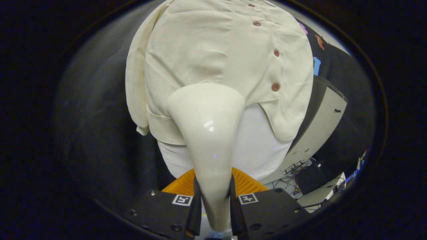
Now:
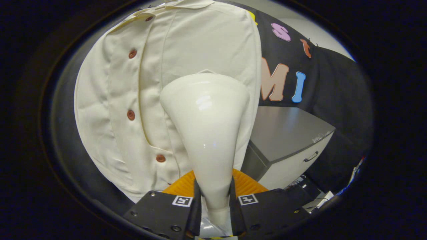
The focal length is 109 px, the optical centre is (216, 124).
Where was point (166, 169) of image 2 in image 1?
[279, 66]
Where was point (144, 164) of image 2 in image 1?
[261, 56]
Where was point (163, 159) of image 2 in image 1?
[279, 56]
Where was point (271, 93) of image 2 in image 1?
hidden
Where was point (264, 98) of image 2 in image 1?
hidden
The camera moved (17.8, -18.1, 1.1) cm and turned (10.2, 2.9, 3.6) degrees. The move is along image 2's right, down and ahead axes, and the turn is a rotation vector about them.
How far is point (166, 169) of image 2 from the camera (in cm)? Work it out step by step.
In image 1: (279, 66)
Lens distortion: too large to triangulate
Depth by eye ≈ 15.3 cm
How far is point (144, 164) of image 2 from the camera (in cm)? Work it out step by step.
In image 1: (261, 56)
Lens distortion: too large to triangulate
Depth by eye ≈ 14.3 cm
